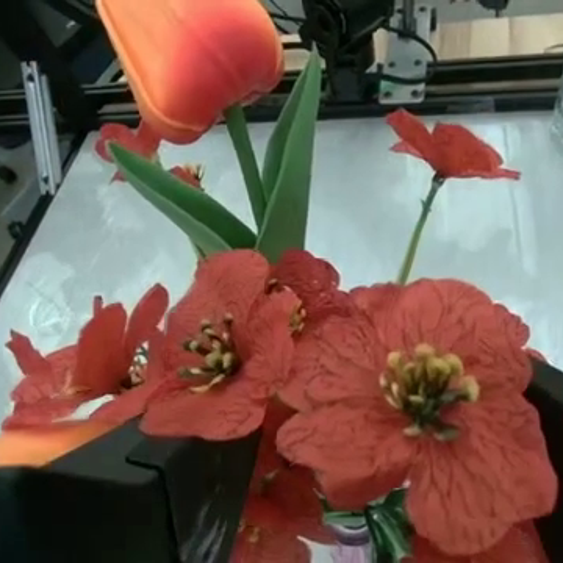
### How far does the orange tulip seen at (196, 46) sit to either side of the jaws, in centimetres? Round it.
Left by 4 centimeters

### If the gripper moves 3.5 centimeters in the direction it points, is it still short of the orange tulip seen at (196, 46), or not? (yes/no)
No

